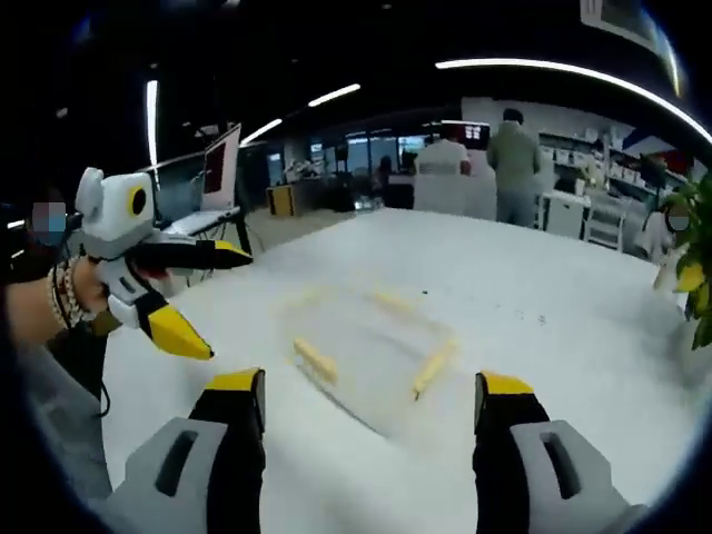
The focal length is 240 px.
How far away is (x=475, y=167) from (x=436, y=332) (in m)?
3.028

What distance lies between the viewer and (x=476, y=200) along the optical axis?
110.6cm

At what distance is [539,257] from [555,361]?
377mm

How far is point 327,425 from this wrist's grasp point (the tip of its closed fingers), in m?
0.129

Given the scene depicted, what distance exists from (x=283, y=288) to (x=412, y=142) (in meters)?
4.798

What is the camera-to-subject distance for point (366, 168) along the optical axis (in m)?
4.617

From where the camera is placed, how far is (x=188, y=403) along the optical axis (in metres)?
0.198

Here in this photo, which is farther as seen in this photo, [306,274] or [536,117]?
[536,117]

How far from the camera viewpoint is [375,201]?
4.609m

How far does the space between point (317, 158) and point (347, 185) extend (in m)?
1.060

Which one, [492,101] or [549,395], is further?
[492,101]

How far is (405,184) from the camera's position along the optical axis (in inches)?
176.27

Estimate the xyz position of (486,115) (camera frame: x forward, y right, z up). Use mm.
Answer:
(3866, 2686, 3444)

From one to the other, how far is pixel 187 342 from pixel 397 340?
0.251m

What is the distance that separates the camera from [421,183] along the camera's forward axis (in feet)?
4.024

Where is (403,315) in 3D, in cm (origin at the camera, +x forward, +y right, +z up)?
(35.3, 5.8, -6.8)

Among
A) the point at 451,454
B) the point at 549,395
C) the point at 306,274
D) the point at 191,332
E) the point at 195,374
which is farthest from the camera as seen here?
the point at 306,274

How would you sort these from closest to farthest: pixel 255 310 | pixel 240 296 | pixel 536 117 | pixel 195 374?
pixel 195 374, pixel 255 310, pixel 240 296, pixel 536 117

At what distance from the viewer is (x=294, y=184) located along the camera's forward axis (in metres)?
4.919

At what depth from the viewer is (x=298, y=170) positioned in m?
4.981

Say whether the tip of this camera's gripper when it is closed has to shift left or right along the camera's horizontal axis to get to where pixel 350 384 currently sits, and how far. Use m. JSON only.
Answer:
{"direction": "left", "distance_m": 0.027}

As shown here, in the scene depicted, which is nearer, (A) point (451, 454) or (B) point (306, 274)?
(A) point (451, 454)

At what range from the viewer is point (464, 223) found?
803mm

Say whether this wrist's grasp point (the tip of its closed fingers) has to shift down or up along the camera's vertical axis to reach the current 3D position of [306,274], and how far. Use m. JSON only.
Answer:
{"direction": "up", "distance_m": 0.047}

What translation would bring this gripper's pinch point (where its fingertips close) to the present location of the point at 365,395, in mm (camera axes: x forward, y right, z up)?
(101, -11, -79)

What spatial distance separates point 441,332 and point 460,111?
18.301ft

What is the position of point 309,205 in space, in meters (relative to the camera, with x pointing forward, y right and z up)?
(5.028, -1.236, 1.461)
